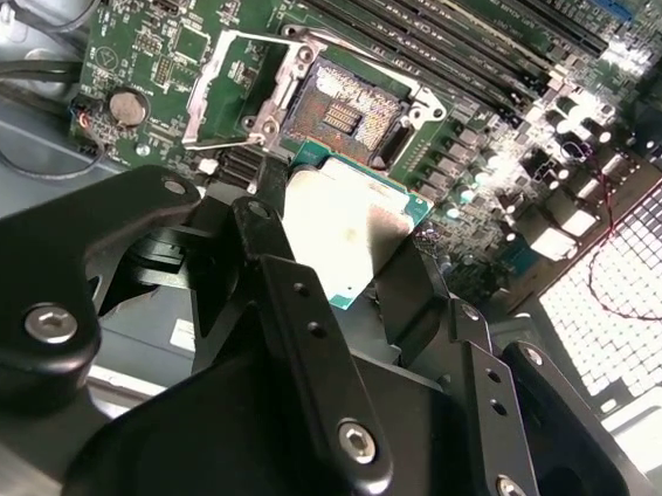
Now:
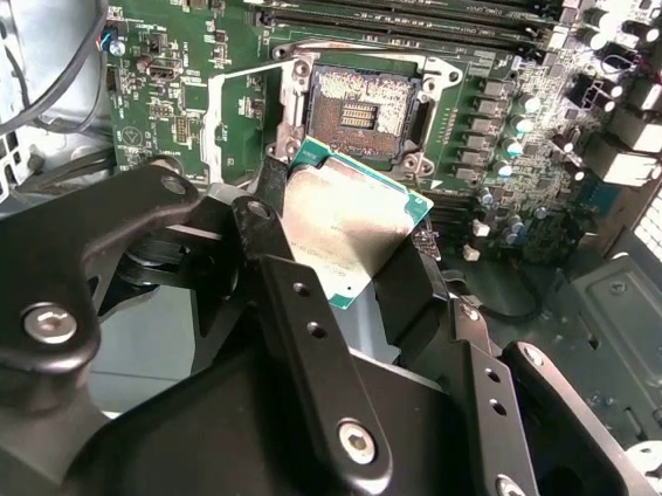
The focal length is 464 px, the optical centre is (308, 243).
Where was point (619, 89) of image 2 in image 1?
[565, 173]
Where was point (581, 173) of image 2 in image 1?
[513, 235]
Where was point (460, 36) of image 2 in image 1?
[455, 79]
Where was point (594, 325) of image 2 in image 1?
hidden
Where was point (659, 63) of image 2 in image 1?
[602, 162]
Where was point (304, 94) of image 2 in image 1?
[299, 79]
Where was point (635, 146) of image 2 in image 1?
[563, 226]
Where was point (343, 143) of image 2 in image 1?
[318, 139]
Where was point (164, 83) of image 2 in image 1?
[161, 17]
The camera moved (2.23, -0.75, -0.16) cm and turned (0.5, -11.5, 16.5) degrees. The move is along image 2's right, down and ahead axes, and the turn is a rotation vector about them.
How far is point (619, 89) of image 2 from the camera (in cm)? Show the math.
Same point in image 1: (565, 173)
Lens distortion: small
Corrected for the turn = (565, 173) rotated by (-0.5, 11.5, -16.5) degrees = (665, 73)
Shift in x = 665 - 619 = 46 px
Pixels from centre = 665 - 308 = 357 px
Depth = (focal length × move right - pixels from centre × move ahead) / shift = (464 × 2.23 - 357 × (-0.16)) / 46 = (1034.72 - (-57.12)) / 46 = 1091.84 / 46 = 23.7 cm
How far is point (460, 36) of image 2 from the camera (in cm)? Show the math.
Same point in image 1: (455, 79)
Lens distortion: small
Corrected for the turn = (455, 79) rotated by (-0.5, 11.5, -16.5) degrees = (505, 19)
Shift in x = 505 - 460 = 45 px
Pixels from centre = 505 - 308 = 197 px
Depth = (focal length × move right - pixels from centre × move ahead) / shift = (464 × 2.23 - 197 × (-0.16)) / 45 = (1034.72 - (-31.52)) / 45 = 1066.24 / 45 = 23.7 cm
